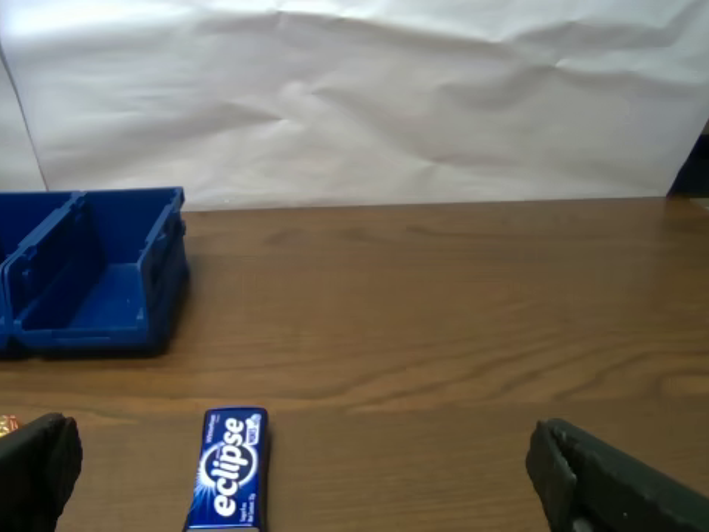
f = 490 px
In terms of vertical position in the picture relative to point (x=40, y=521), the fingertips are further up.
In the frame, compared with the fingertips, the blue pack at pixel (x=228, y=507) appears lower.
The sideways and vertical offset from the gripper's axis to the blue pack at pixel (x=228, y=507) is 1.7 inches left and 5.8 inches down.
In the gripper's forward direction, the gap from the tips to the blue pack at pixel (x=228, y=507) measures 3.3 inches.
